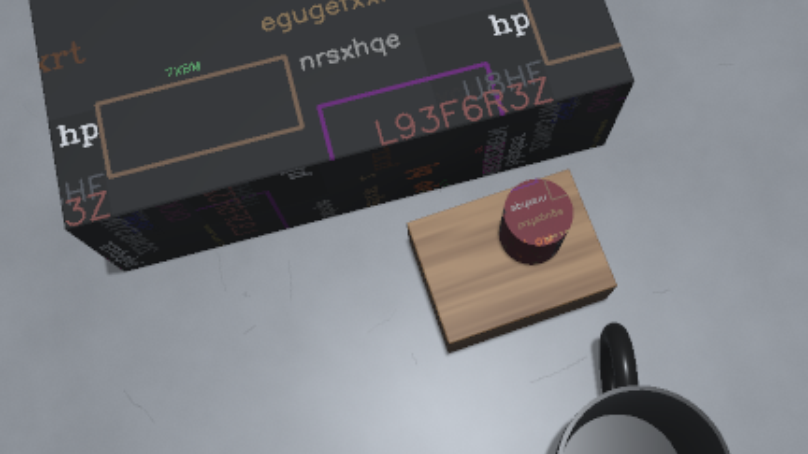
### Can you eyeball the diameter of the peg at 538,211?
Roughly 3.0 cm

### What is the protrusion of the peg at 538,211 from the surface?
Roughly 3.8 cm

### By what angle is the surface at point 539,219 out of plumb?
Roughly 90 deg

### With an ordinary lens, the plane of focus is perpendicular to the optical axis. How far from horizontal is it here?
Roughly 15 deg

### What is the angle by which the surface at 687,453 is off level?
Roughly 81 deg

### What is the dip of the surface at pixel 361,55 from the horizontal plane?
Roughly 0 deg

